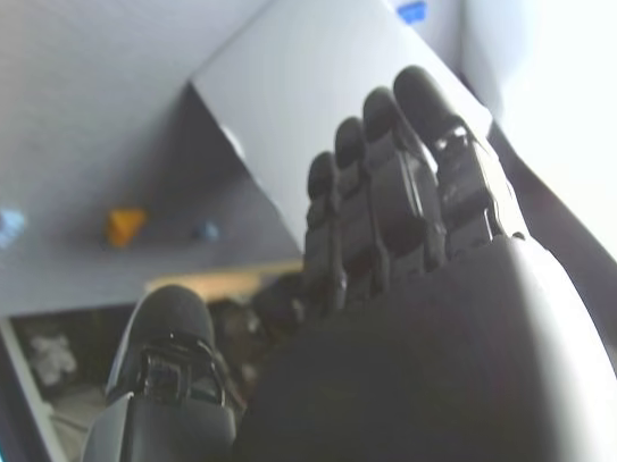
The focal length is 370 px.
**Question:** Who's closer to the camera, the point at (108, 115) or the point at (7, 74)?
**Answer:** the point at (7, 74)

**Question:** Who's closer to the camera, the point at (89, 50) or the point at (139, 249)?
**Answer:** the point at (89, 50)

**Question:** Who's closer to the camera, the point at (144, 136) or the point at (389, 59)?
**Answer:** the point at (389, 59)

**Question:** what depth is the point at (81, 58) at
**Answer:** 24.0 centimetres

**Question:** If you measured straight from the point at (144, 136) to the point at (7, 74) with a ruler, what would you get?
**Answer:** 10.6 centimetres

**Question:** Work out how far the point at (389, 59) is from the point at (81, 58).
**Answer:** 18.9 centimetres

